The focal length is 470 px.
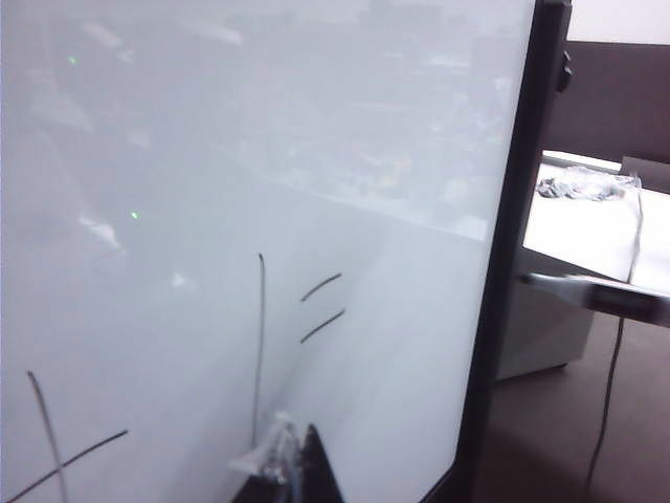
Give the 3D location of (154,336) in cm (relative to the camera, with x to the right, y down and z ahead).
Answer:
(-7.9, 3.5, 19.9)

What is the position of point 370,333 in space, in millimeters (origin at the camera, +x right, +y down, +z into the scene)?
(18, 56, 331)

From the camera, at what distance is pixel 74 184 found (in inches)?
6.22

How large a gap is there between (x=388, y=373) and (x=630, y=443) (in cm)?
145.7

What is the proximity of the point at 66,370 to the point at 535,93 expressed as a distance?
1.223ft

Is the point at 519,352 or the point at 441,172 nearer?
the point at 441,172

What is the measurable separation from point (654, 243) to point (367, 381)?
32.75 inches

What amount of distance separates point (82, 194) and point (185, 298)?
6.2 cm

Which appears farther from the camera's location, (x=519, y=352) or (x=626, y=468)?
(x=519, y=352)

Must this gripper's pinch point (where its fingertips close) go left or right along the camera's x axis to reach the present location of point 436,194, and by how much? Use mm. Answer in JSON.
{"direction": "right", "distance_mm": 75}

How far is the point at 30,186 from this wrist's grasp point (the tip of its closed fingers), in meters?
0.12

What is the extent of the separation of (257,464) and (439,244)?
20.0 cm

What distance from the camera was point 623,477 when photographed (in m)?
1.34

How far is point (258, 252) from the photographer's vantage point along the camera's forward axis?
0.23 meters

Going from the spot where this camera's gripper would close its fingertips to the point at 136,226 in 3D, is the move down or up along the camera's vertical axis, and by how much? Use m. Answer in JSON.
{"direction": "up", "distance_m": 0.048}

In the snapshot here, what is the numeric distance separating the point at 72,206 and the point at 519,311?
156.3cm

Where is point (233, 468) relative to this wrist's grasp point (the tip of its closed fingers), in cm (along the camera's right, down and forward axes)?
(-5.2, 8.2, 17.0)

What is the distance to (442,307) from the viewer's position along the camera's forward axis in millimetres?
408

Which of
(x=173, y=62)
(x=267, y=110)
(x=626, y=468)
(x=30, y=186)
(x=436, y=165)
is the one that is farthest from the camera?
(x=626, y=468)

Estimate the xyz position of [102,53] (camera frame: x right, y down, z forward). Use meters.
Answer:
(-0.077, -0.063, 0.152)

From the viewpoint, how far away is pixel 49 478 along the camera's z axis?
7.25 inches

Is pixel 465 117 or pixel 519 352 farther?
pixel 519 352

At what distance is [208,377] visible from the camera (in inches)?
9.03

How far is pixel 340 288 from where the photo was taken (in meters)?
0.29

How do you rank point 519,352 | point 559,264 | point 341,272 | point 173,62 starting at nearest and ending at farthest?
1. point 173,62
2. point 341,272
3. point 559,264
4. point 519,352

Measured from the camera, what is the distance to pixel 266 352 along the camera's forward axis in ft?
0.84

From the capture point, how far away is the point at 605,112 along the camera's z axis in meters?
1.33
